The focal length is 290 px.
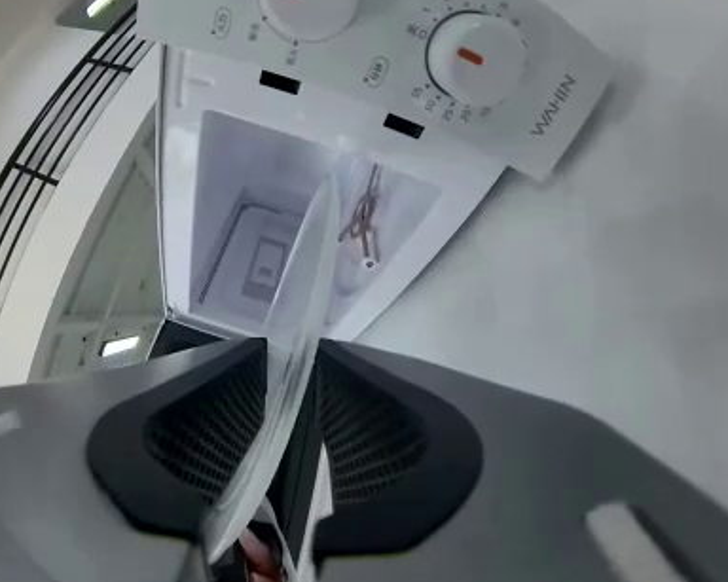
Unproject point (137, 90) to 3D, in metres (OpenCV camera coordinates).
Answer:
(-1.929, -1.673, 1.564)

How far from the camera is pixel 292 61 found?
8.9cm

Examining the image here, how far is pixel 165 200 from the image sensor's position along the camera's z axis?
17.0 cm

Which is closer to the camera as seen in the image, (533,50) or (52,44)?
(533,50)

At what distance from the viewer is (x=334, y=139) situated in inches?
5.75

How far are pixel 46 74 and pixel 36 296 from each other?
7.863ft

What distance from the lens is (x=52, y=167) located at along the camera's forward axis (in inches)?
55.97

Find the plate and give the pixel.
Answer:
(302, 291)

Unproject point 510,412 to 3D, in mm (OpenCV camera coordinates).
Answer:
(40, 34, 78)

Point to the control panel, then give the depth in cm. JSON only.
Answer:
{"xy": [366, 36], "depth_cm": 8.3}

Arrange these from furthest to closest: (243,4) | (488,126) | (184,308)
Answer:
1. (184,308)
2. (488,126)
3. (243,4)

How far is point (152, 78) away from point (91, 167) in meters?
1.002

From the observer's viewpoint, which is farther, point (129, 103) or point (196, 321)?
point (129, 103)

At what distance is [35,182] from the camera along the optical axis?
4.435ft

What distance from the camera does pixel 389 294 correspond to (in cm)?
28.3

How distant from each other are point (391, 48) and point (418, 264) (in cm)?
17.4

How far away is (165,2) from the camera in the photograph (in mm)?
57

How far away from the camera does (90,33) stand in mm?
1371
